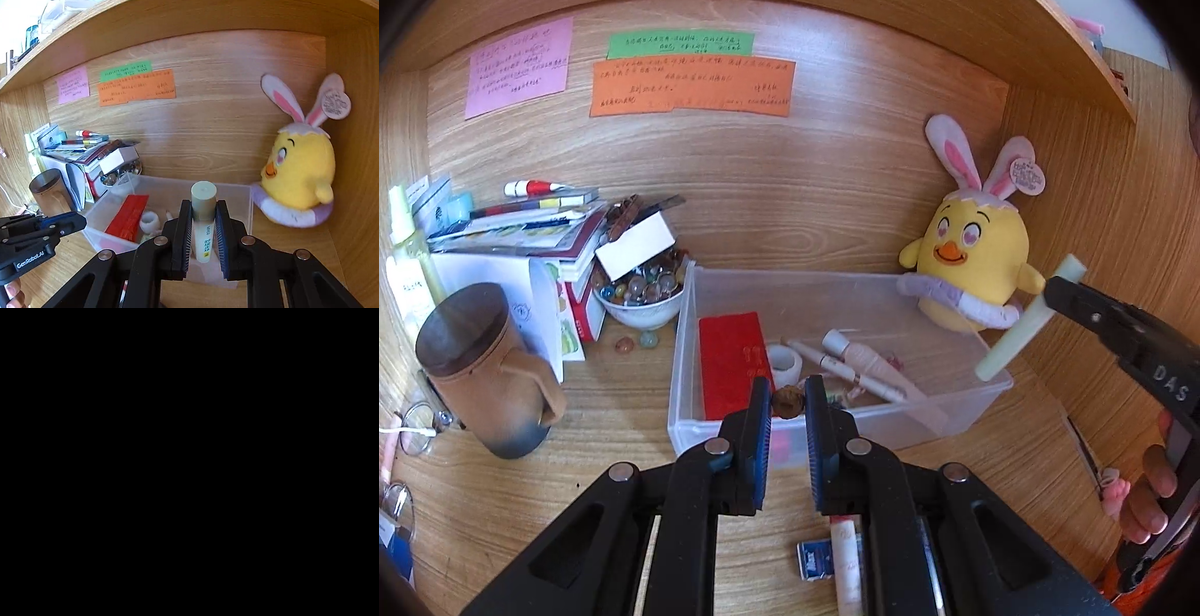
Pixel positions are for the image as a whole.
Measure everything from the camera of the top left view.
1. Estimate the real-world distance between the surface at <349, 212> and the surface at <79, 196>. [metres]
Somewhere around 0.551m.
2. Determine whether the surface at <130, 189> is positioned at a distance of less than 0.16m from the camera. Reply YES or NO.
NO
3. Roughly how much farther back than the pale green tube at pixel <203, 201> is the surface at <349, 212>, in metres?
0.078m.
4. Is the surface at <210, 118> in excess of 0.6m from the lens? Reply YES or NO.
NO
